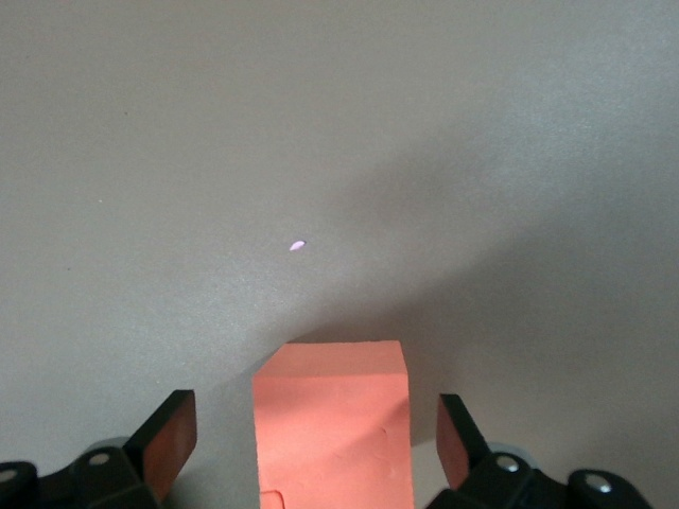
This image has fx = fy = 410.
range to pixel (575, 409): 21.4 centimetres
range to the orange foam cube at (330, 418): 16.4 centimetres
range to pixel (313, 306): 22.3 centimetres
